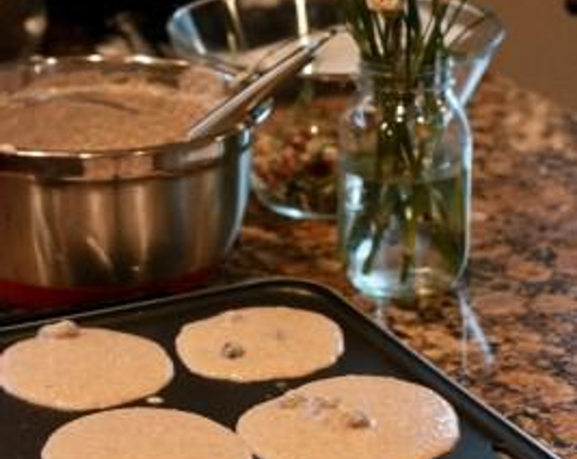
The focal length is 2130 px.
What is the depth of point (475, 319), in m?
1.518
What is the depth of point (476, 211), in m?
1.714
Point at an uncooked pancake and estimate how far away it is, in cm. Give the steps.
Pixel: (260, 343)
Edge pixels: (177, 348), (342, 340)
Apparent size = √((342 − 177)² + (348 − 340)²) = 165 px
Real size ≈ 11.3 cm
Depth = focal length × real size / apparent size = 2130 × 11.3 / 165 = 145.9 cm
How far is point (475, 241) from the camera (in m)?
1.653
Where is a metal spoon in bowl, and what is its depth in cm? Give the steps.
Pixel: (258, 89)
Edge pixels: (189, 139), (334, 32)
Apparent size = √((334 − 189)² + (139 − 32)²) = 180 px
Real size ≈ 12.7 cm
Depth = focal length × real size / apparent size = 2130 × 12.7 / 180 = 150.3 cm
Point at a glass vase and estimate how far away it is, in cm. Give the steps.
Pixel: (404, 185)
Edge pixels: (404, 297), (405, 77)
Apparent size = √((405 − 404)² + (297 − 77)²) = 220 px
Real size ≈ 15.8 cm
Depth = focal length × real size / apparent size = 2130 × 15.8 / 220 = 153.0 cm
